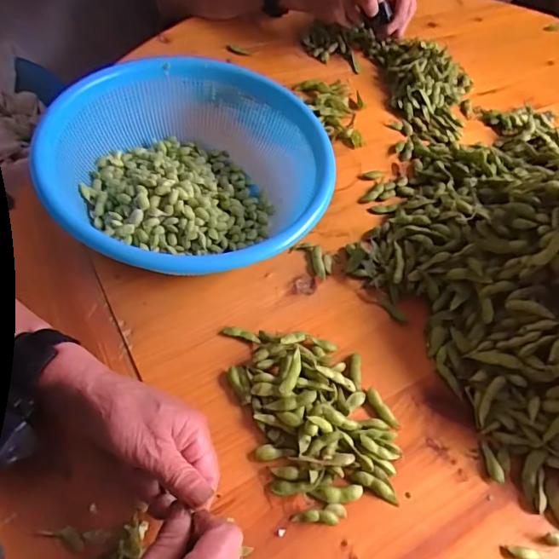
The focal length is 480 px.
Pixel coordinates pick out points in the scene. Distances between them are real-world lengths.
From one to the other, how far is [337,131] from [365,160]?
0.06m

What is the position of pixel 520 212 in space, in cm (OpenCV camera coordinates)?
(24.3, -6.8, 48.1)

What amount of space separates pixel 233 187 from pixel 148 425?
0.29 meters

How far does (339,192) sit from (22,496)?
1.459 ft

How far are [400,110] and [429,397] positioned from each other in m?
0.43

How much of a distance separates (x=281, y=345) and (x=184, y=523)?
0.18 meters

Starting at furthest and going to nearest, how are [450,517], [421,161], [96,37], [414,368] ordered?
[96,37] → [421,161] → [414,368] → [450,517]

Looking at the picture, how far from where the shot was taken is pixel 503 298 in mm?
481

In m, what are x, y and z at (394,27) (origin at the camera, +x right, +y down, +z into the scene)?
(0.169, -0.368, 0.697)

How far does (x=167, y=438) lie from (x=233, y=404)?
100 mm

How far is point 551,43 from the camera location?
0.89m

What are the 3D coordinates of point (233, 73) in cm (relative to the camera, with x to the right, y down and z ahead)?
(-5.2, -22.8, 52.9)

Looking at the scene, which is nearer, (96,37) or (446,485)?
(446,485)

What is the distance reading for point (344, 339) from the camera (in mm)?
484

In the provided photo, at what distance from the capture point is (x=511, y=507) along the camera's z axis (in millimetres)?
420

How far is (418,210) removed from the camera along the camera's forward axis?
0.56m

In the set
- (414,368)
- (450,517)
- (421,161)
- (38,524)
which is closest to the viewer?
(38,524)

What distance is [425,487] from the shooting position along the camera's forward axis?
1.370 feet

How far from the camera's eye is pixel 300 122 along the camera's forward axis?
1.715 ft

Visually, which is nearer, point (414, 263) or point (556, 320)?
point (556, 320)

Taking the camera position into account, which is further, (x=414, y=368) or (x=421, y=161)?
(x=421, y=161)

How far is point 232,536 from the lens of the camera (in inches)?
11.82

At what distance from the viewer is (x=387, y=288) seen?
515mm
